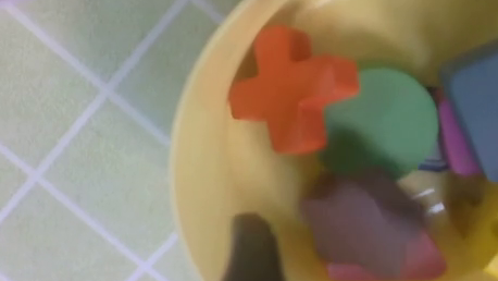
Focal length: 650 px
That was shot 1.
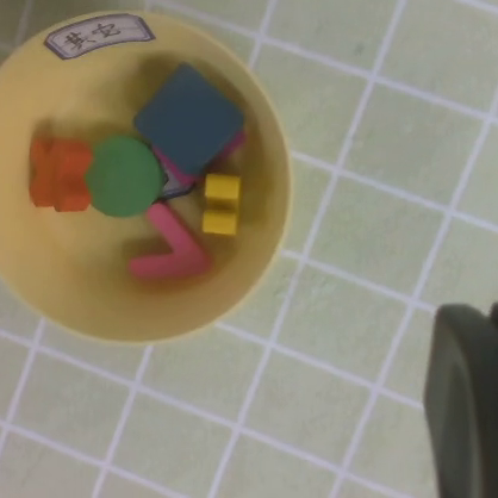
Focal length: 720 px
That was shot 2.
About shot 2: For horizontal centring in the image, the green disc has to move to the right.
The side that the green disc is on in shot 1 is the right.
